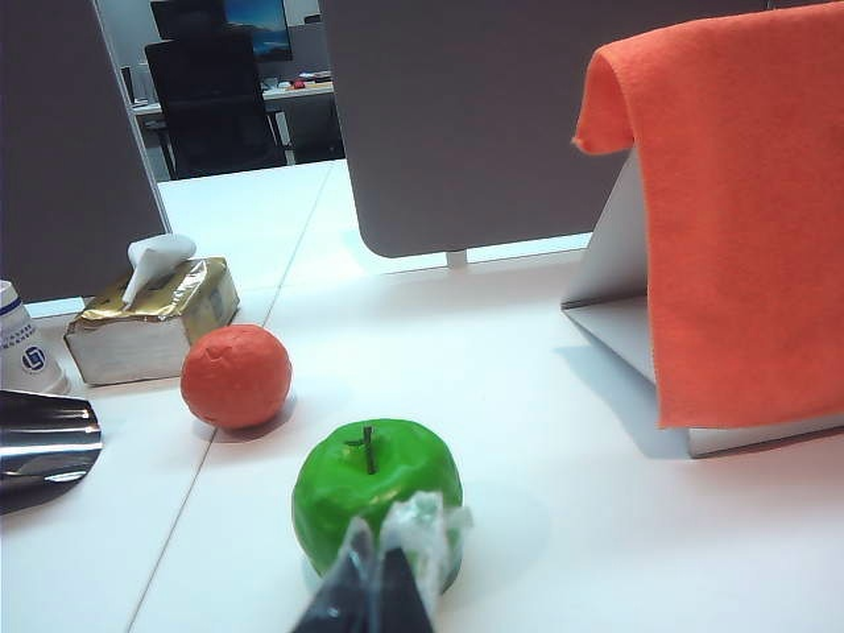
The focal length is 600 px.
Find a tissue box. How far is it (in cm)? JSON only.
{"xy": [149, 323], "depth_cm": 48.6}
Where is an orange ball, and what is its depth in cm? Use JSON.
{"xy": [235, 376], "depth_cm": 38.9}
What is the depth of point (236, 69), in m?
2.679
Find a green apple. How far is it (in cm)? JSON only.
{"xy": [376, 495], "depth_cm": 25.4}
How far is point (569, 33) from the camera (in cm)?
56.2
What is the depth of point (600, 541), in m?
0.301
